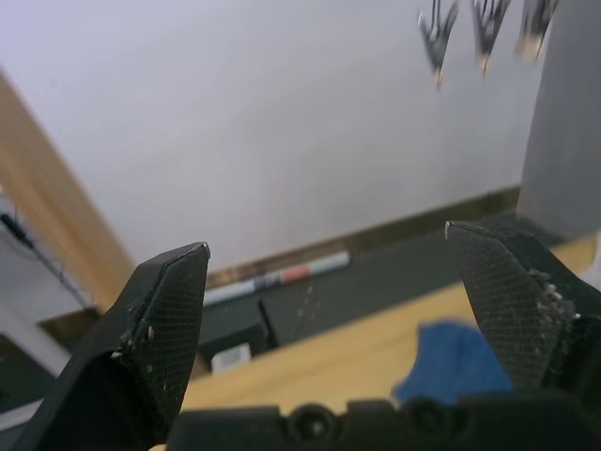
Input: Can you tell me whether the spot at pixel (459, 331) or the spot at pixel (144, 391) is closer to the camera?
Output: spot at pixel (144, 391)
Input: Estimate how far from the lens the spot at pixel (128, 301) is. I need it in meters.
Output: 0.070
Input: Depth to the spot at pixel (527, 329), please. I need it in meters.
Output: 0.071
